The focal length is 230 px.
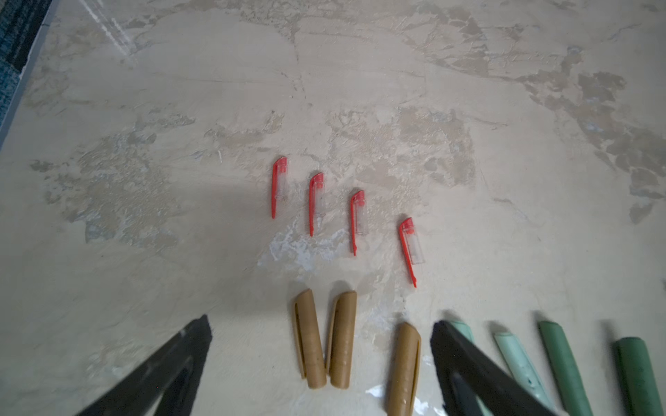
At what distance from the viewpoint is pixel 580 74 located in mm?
269

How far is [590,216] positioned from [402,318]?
202 millimetres

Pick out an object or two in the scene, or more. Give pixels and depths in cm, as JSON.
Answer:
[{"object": "desk", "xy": [360, 72], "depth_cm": 25.1}]

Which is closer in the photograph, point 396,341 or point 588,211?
point 396,341

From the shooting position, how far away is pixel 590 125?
0.248m

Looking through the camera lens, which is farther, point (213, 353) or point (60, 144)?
point (60, 144)

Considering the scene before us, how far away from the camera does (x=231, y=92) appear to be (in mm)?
233

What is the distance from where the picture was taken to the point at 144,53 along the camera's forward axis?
0.242m

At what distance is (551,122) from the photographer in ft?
0.807

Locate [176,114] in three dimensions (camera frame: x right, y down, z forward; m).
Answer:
(-0.136, -0.077, 0.222)

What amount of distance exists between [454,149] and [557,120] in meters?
0.126

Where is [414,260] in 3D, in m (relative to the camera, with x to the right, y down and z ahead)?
(0.078, 0.046, 0.193)

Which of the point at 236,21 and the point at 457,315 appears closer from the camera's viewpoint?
the point at 457,315

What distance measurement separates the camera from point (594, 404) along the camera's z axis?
0.563ft

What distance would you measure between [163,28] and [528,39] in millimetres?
423

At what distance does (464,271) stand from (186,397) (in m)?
0.202

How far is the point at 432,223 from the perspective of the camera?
20.5cm

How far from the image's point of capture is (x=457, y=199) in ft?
0.698
